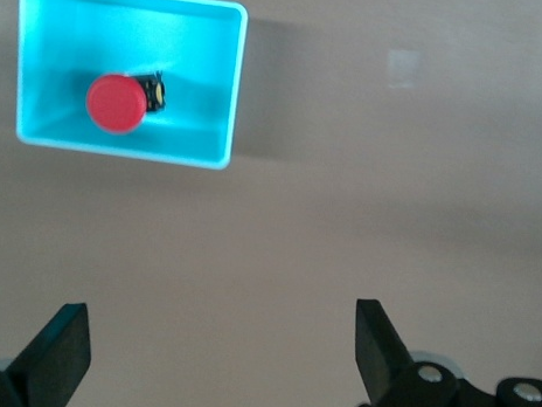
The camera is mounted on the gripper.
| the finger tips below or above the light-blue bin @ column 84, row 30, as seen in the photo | below |
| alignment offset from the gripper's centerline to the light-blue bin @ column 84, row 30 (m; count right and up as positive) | -0.123, 0.131 |
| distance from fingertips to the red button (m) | 0.171 |
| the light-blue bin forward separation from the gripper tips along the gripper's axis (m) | 0.202 |
